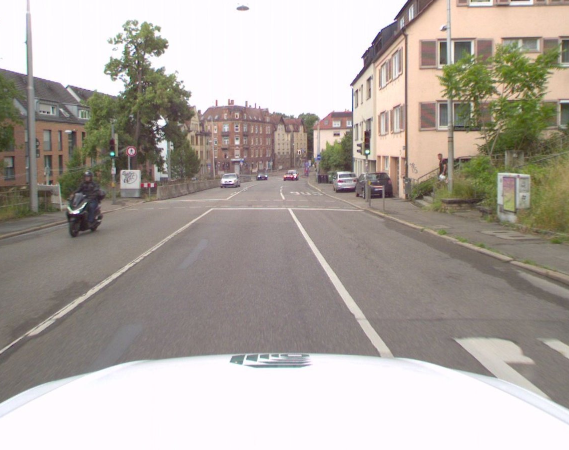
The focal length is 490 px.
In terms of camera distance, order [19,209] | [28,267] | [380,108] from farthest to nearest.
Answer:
[380,108] > [19,209] > [28,267]

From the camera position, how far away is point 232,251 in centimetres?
977

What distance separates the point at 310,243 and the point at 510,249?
12.9ft

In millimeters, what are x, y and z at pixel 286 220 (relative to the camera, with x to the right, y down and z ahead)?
(-8, -188, 15920)

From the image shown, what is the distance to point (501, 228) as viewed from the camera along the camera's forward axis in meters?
12.7

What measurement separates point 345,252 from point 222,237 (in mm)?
3527

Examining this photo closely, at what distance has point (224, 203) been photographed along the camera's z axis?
80.7 feet

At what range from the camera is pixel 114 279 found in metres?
7.19

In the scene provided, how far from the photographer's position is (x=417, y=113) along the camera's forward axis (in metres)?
23.3

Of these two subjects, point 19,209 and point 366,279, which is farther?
point 19,209

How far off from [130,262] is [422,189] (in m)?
16.8

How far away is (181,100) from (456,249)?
28903mm

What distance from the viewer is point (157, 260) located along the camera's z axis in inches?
342

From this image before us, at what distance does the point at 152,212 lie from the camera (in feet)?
65.7

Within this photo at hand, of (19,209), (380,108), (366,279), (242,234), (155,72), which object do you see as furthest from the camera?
(155,72)

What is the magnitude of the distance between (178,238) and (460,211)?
983cm

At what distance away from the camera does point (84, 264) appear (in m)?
8.50

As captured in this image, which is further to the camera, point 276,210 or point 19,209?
point 276,210

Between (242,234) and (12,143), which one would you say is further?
(12,143)

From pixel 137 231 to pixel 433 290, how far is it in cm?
905

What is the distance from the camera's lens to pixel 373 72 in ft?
107

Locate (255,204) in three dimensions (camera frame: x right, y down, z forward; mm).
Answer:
(-1503, -1042, 23704)

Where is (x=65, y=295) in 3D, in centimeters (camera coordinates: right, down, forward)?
(-288, 89, 636)
